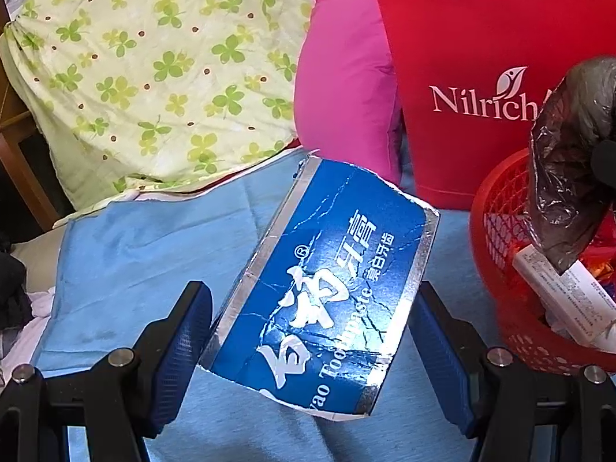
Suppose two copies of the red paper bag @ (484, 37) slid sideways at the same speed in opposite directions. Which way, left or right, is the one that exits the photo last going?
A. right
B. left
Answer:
B. left
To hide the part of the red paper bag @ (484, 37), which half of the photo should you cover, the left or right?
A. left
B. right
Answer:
B. right
